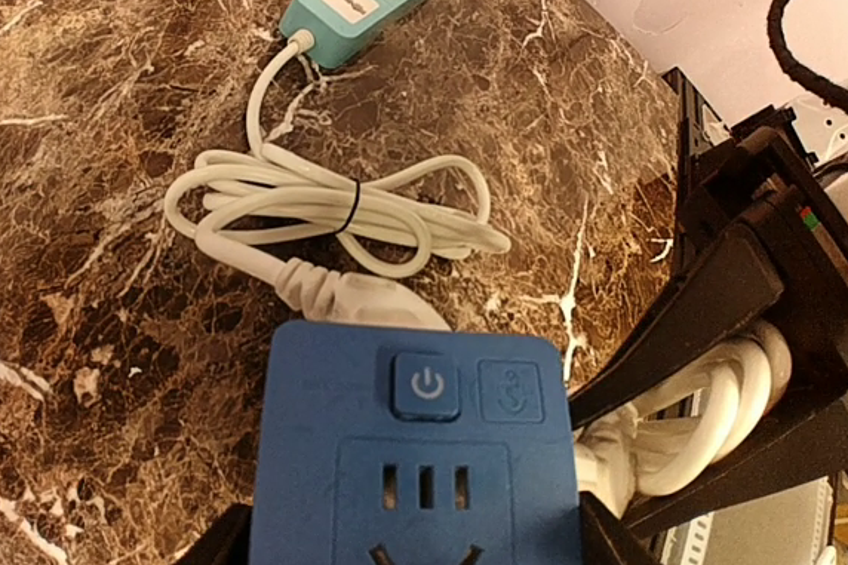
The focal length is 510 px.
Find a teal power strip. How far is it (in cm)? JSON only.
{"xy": [346, 5], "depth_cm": 28.1}
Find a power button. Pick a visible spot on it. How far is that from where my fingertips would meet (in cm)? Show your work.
Where the fingertips would meet: pixel (407, 528), depth ≈ 9.2 cm
Power button: pixel (426, 378), depth ≈ 9.0 cm
Forward = object depth - fingertip depth = 9.0 - 9.2 = -0.2 cm
Right of the fingertips ≈ 0.3 cm
Down from the fingertips ≈ -3.2 cm
Straight-line distance = √(forward² + right² + down²) = √((-0.2)² + 0.3² + (-3.2)²) = 3.2 cm
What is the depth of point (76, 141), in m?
0.213
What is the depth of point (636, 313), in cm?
37.2
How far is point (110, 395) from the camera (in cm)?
18.8
